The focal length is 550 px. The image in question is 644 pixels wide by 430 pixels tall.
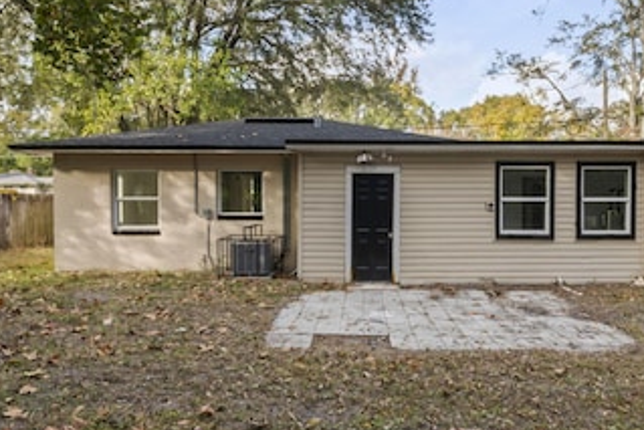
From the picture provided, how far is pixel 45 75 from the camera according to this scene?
1615cm

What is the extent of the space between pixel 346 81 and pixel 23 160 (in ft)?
117

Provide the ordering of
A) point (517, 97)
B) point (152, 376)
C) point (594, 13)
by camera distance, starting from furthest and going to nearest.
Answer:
point (517, 97)
point (594, 13)
point (152, 376)

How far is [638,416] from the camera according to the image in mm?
3651

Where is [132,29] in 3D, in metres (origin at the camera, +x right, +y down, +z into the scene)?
(-1.67, -1.67, 5.09)

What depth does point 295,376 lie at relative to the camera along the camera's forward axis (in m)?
4.65

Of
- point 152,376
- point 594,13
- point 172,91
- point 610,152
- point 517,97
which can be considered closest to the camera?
point 152,376

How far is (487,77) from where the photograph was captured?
2020 cm

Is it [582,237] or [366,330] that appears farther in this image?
[582,237]

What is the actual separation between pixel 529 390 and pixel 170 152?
8.59 m

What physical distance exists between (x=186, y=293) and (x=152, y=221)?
3.13m

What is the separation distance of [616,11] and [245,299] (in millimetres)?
17309

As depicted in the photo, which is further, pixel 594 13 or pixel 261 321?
pixel 594 13

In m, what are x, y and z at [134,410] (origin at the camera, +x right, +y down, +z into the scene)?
(-1.28, 1.37, 3.98)

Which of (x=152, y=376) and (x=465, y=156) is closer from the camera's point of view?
(x=152, y=376)

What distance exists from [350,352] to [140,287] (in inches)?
205

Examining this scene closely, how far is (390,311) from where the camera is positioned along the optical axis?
7.41 m

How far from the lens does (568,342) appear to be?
18.6ft

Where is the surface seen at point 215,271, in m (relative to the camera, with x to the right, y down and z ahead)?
(-2.04, 1.11, 11.06)

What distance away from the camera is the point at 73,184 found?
11345 mm

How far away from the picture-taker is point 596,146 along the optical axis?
9.10m

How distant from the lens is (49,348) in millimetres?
5665

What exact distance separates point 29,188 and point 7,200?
39.0ft
